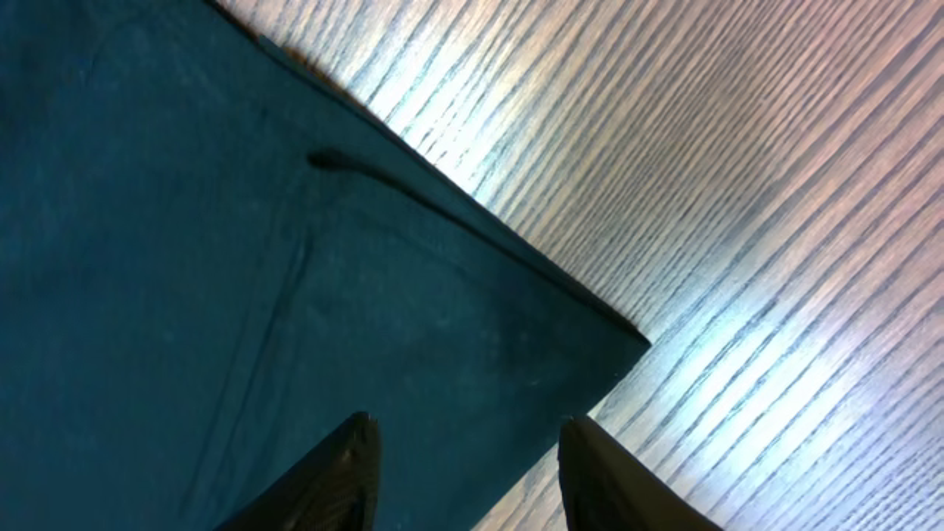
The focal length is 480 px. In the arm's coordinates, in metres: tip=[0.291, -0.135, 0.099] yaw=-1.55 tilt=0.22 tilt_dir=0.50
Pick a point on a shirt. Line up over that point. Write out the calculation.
Shirt: at (487, 332)
Going straight down, the gripper lands at: (495, 288)
Gap right in the image: about -0.002 m
Gap up in the image: about -0.020 m
Image right, in the arm's axes = (cos(yaw), sin(yaw)) = (cos(-1.55), sin(-1.55)) = (0.021, -1.000)
Image up, in the arm's axes = (-sin(yaw), cos(yaw)) = (1.000, 0.021)
Move = gap right * image right + gap up * image up = -0.002 * (0.021, -1.000) + (-0.020) * (1.000, 0.021) = (-0.020, 0.002) m
Goal = tip + move = (0.291, -0.135) + (-0.020, 0.002) = (0.271, -0.133) m
Distance to move = sqrt((-0.020)^2 + 0.002^2) = 0.02010 m
Lined up before the move (within 0.02 m)? 0.02010 >= 0.02, so no
